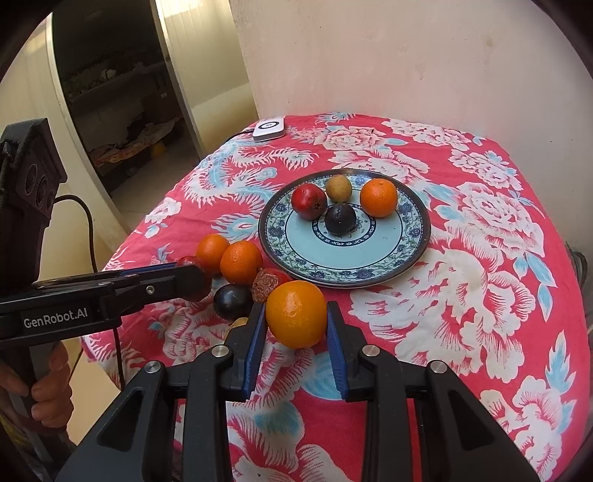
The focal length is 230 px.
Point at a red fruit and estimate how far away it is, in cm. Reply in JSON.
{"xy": [310, 201], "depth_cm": 19.1}
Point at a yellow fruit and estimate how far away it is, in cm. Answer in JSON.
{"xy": [295, 307], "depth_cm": 10.5}
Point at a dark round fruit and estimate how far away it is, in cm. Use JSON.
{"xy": [340, 216], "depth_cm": 17.9}
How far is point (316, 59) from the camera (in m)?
0.342
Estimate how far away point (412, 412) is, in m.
0.092
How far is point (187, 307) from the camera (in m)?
0.168
